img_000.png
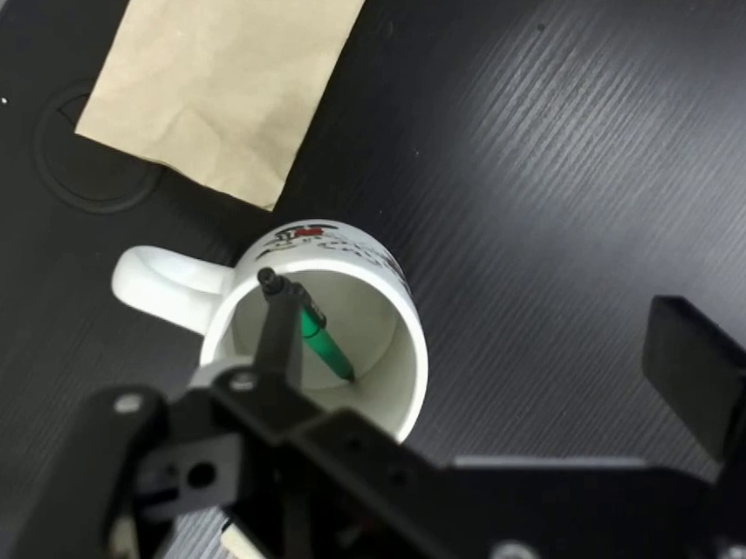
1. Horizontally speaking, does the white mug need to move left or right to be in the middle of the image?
right
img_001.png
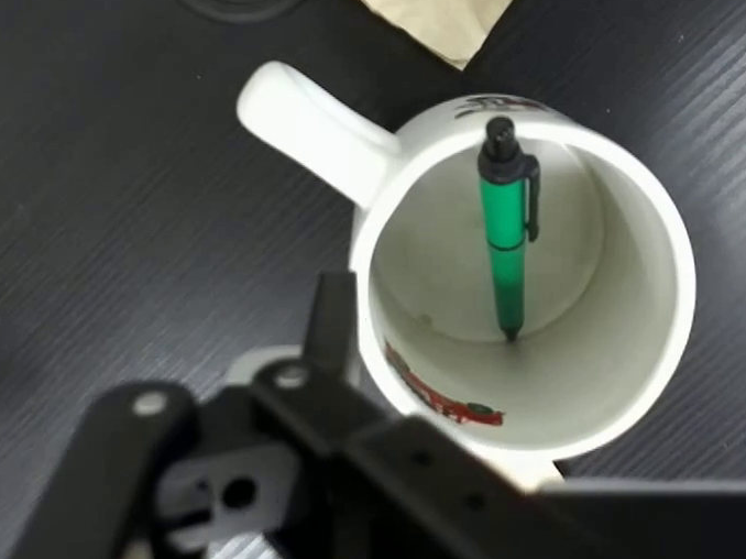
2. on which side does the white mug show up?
right
